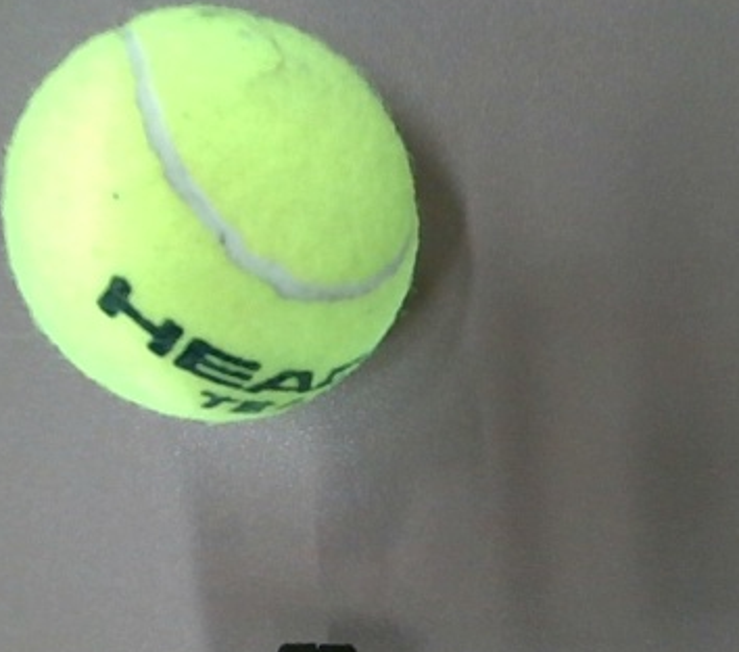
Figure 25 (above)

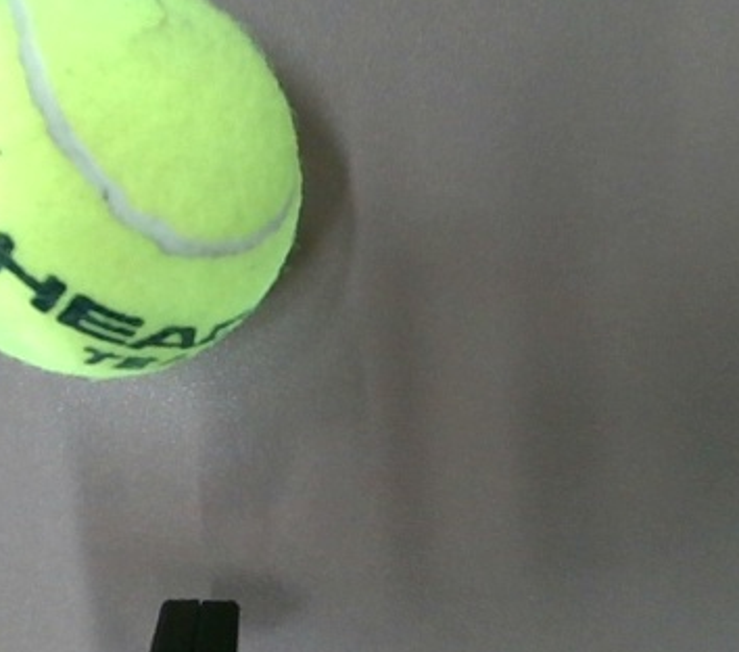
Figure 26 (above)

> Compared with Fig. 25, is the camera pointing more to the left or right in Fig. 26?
right
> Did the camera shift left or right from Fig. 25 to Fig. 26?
right
